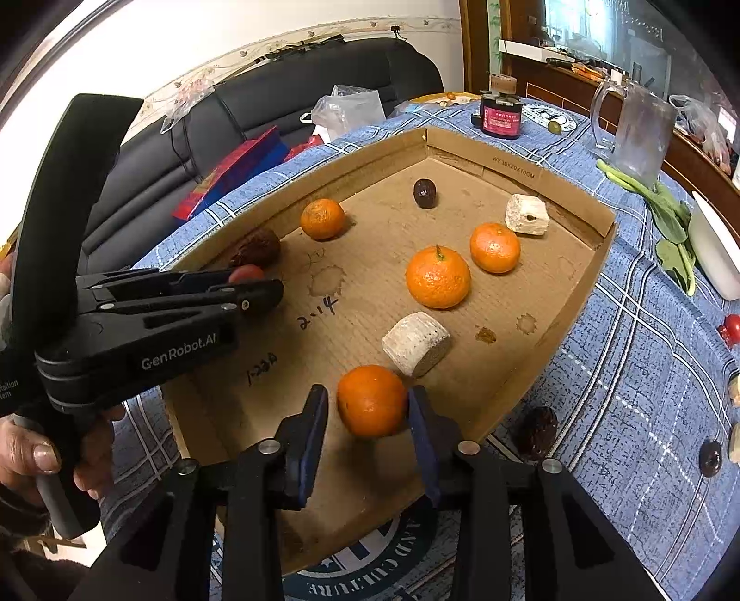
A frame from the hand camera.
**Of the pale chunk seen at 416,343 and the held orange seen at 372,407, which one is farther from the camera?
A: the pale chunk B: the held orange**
A

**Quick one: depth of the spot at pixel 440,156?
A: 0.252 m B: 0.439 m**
A

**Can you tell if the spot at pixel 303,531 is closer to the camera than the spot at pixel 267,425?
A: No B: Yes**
B

